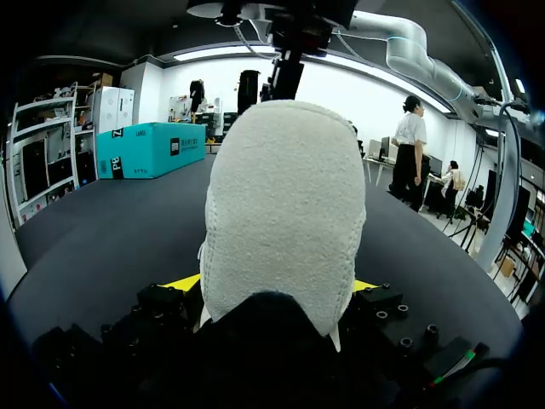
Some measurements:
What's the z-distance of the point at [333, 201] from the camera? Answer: I'd say 60mm.
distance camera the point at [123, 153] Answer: Estimated at 375mm.
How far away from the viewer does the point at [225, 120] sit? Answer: About 2565mm from the camera.
